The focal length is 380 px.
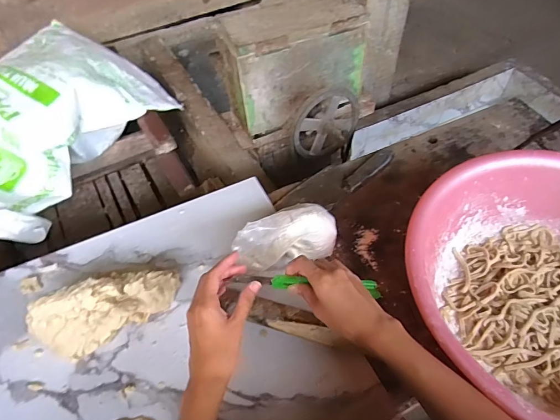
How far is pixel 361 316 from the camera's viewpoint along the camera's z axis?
0.384 m

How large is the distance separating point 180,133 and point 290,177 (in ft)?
1.539

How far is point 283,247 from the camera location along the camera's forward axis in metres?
0.544

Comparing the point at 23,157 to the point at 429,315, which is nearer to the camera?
the point at 429,315

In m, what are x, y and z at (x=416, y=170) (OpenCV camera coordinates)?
(0.260, -0.073, 0.700)

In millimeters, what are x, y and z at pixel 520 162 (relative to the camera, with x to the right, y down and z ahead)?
(362, -71, 536)

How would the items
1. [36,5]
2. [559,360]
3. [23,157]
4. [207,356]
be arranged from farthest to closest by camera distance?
[36,5] > [23,157] > [559,360] > [207,356]

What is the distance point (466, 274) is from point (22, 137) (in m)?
0.958

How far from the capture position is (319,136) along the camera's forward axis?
3.298 ft

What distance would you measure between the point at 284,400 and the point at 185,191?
0.790m

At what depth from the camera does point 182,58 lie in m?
1.580

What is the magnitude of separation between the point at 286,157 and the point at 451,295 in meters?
0.658

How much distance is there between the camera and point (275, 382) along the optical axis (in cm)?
47.3

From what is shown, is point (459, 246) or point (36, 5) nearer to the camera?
point (459, 246)

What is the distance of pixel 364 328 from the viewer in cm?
37.9

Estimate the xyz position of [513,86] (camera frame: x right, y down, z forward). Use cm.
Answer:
(129.0, -67.4, 201.2)

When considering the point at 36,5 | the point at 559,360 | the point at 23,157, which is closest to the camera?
the point at 559,360

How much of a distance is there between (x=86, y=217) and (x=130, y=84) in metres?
0.398

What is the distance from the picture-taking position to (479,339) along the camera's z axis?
474 mm

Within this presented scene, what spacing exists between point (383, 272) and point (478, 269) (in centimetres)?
14.2

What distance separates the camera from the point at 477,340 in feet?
1.552

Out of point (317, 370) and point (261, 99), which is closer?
point (317, 370)

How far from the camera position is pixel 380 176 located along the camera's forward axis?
694mm
